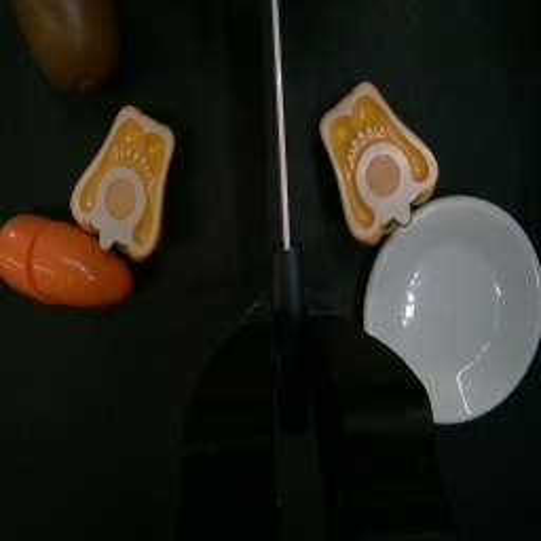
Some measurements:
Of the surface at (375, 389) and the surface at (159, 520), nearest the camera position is the surface at (375, 389).
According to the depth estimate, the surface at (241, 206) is 0.204 metres from the camera.
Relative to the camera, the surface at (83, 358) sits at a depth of 0.215 metres.
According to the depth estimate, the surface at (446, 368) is 0.199 metres from the camera.
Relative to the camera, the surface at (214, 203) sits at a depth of 0.204 metres.
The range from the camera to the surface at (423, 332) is 0.199 metres.
